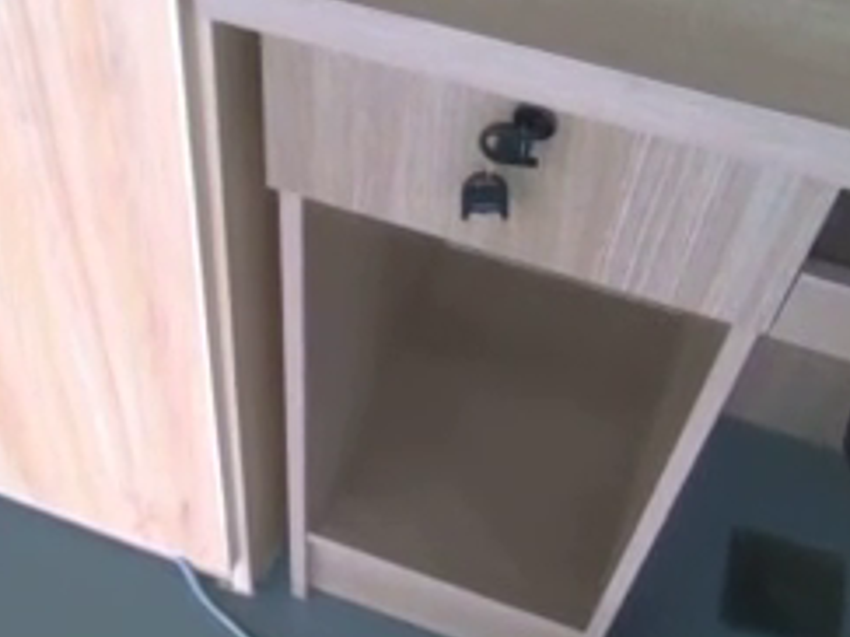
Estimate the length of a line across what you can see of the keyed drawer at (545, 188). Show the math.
Real span ≈ 28.3 cm
Edges: (267, 111), (799, 259)
Span in pixels = √((799 - 267)² + (259 - 111)²) = 552 px
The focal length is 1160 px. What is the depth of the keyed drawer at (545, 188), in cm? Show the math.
Distance from the camera = focal length × real span / span in pixels = 1160 × 28.3 / 552 = 59.5 cm
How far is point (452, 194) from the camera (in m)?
0.611
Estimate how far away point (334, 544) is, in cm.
101.1
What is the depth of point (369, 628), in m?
1.110
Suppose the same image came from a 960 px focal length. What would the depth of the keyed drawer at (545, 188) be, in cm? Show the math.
Distance from the camera = focal length × real span / span in pixels = 960 × 28.3 / 552 = 49.2 cm
